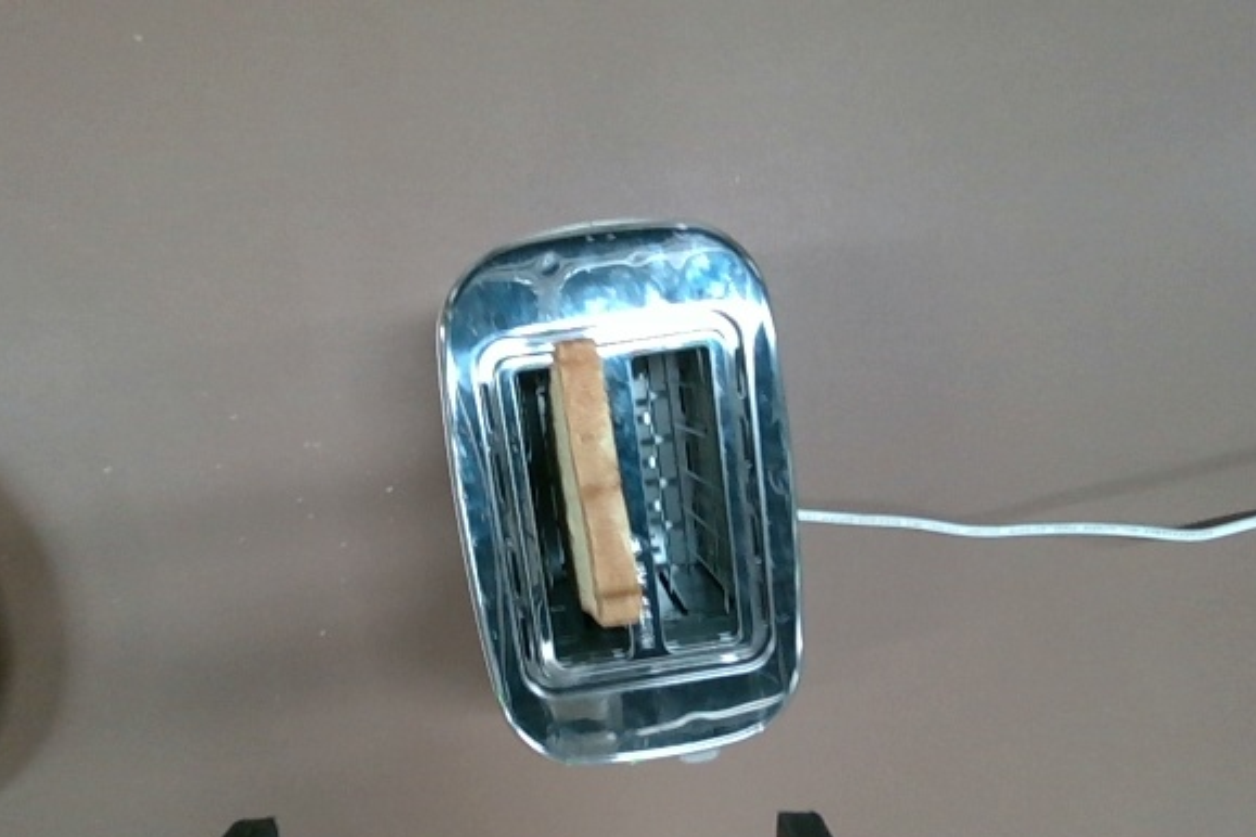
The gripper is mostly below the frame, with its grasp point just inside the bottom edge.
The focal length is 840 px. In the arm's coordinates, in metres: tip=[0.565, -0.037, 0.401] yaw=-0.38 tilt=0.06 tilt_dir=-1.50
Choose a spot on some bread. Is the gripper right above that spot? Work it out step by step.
Bread: pixel (599, 482)
Going straight down, the gripper lands at: (545, 568)
Error right in the picture ≈ 0.022 m
Error up in the picture ≈ 0.047 m
Picture right, in the arm's axes = (cos(yaw), sin(yaw)) = (cos(-0.38), sin(-0.38)) = (0.929, -0.371)
Picture up, in the arm's axes = (-sin(yaw), cos(yaw)) = (0.371, 0.929)
Move = error right * picture right + error up * picture up = 0.022 * (0.929, -0.371) + 0.047 * (0.371, 0.929) = (0.038, 0.036) m
Goal = tip + move = (0.565, -0.037) + (0.038, 0.036) = (0.603, -0.001) m
Distance to move = sqrt(0.038^2 + 0.036^2) = 0.052 m
Lined up (within 0.02 m)? 0.052 >= 0.02, so no
